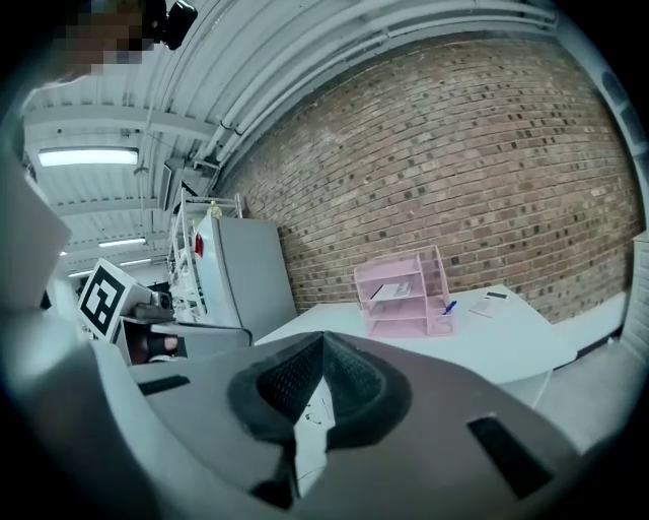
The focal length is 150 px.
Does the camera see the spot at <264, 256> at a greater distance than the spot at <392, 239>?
yes
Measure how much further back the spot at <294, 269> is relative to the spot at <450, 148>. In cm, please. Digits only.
69.4
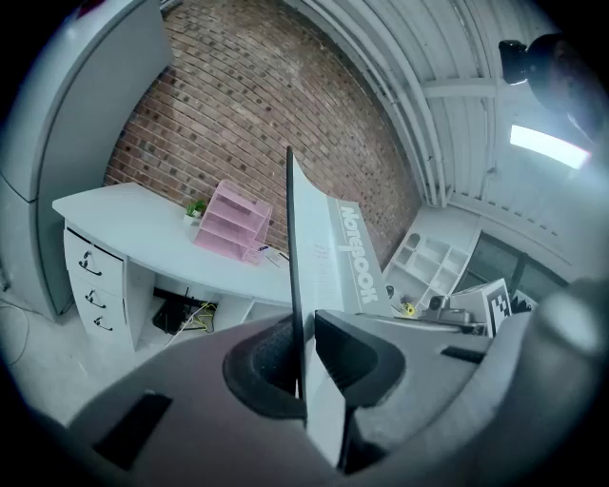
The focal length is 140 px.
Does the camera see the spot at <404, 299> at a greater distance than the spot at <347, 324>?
yes
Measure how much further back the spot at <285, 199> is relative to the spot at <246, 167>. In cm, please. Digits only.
21.5
